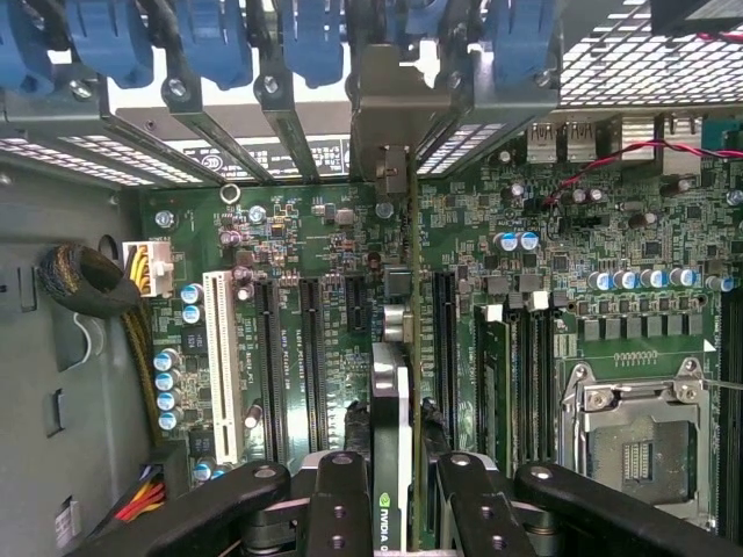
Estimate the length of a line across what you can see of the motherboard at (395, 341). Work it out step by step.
Physical span ≈ 27.5 cm
Endpoints: (155, 340), (721, 343)
Span in pixels = sqrt((721 - 155)^2 + (343 - 340)^2) = 566 px
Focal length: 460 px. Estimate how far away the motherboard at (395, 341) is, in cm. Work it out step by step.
Distance from the camera = focal length * physical span / span in pixels = 460 * 27.5 / 566 = 22.3 cm
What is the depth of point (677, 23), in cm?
8.4
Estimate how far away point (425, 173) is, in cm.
19.6
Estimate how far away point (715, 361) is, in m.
0.226
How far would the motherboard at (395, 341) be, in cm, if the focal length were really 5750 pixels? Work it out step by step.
Distance from the camera = focal length * physical span / span in pixels = 5750 * 27.5 / 566 = 279.4 cm
